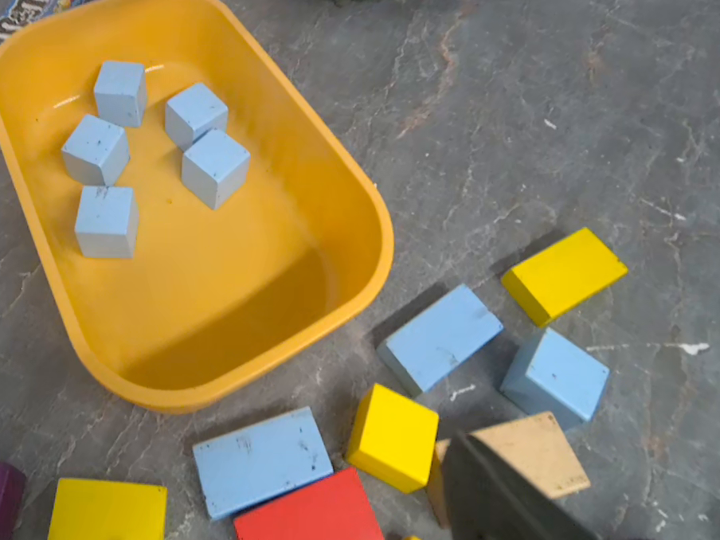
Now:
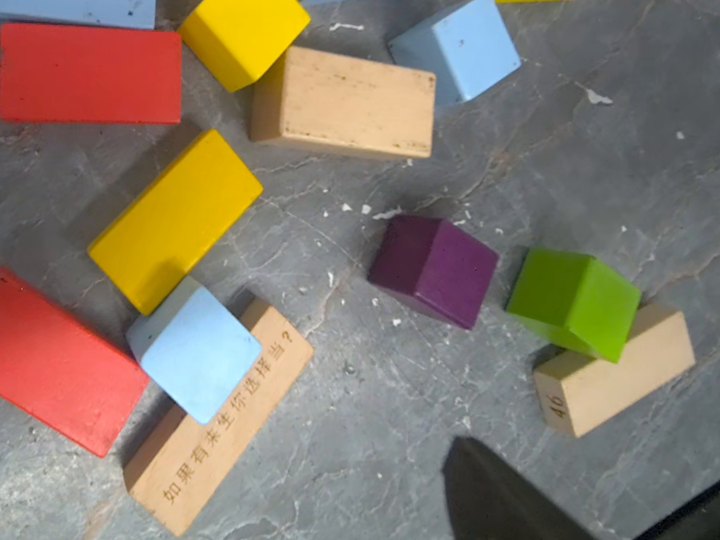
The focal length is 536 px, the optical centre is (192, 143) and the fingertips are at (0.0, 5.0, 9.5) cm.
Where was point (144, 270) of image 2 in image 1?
out of view
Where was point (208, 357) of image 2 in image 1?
out of view
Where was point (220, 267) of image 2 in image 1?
out of view
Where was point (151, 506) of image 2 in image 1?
out of view
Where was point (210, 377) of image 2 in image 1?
out of view
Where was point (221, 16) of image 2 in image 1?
[378, 445]
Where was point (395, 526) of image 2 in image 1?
out of view
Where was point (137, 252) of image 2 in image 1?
out of view
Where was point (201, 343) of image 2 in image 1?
out of view
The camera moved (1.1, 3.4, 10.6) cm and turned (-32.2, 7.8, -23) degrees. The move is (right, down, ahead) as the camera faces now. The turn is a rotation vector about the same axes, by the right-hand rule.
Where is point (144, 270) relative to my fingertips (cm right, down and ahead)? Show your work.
Same point in image 1: out of view, so can't triangulate
Estimated depth ≈ 17.9 cm
Right of the camera ≈ -1.6 cm
Down from the camera ≈ 4.0 cm
From the fingertips = (right, down, depth) - fingertips = (-1.6, 4.0, 17.9) - (0.0, 5.0, 9.5) = (-1.6, -1.0, 8.4) cm
If I closed now, would that point be between the fingertips? no
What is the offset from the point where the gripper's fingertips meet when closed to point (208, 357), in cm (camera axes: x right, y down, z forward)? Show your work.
Same point in image 1: out of view, so can't triangulate
Estimated depth ≈ 16.7 cm
Right of the camera ≈ 0.5 cm
Down from the camera ≈ 6.2 cm
From the fingertips = (right, down, depth) - fingertips = (0.5, 6.2, 16.7) - (0.0, 5.0, 9.5) = (0.5, 1.2, 7.2) cm
If I closed now, would that point be between the fingertips? no
